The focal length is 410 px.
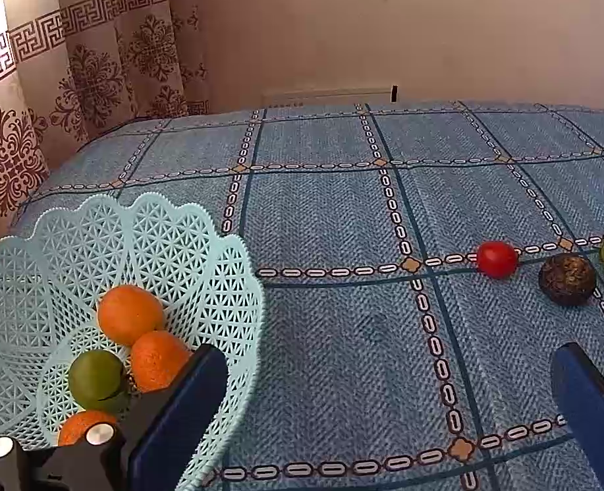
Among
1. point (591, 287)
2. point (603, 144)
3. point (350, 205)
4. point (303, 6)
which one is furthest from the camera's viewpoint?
point (303, 6)

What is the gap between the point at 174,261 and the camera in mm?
251

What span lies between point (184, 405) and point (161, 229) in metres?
0.18

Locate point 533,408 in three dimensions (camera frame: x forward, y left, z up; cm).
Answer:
(17.8, -11.9, -9.0)

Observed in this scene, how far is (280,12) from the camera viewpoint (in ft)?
3.43

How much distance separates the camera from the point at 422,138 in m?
0.40

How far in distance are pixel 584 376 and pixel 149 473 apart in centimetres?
10.4

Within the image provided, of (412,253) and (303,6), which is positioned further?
(303,6)

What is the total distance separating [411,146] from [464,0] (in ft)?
3.11

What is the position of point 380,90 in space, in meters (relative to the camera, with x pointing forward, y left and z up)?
(1.188, -0.232, 0.485)

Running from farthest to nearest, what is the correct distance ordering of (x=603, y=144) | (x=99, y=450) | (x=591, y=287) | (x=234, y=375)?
(x=603, y=144), (x=591, y=287), (x=234, y=375), (x=99, y=450)

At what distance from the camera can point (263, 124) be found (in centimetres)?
45.5

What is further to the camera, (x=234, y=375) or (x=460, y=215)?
(x=460, y=215)

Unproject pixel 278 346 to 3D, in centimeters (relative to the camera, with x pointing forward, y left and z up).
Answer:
(22.6, 1.5, -5.7)

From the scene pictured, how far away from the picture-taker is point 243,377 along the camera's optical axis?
168mm

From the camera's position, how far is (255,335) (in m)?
0.18

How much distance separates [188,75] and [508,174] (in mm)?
1018

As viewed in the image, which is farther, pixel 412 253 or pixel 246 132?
pixel 246 132

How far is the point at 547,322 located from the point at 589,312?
3.6cm

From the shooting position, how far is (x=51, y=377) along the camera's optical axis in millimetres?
212

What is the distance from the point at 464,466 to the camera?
0.535 ft

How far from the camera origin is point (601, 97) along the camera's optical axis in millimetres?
1137

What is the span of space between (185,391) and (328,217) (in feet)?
0.75
